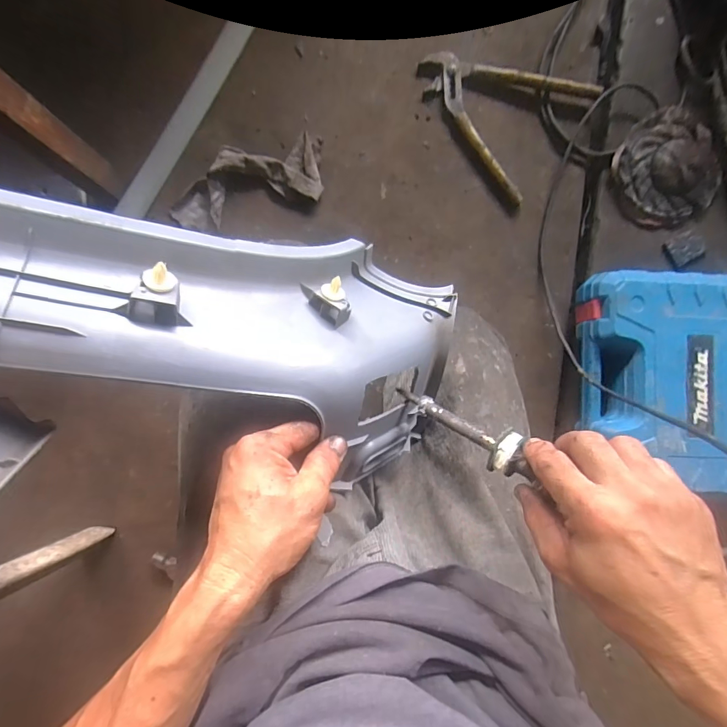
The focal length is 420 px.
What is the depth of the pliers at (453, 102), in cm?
61.6
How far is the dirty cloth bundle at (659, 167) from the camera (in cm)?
60.3
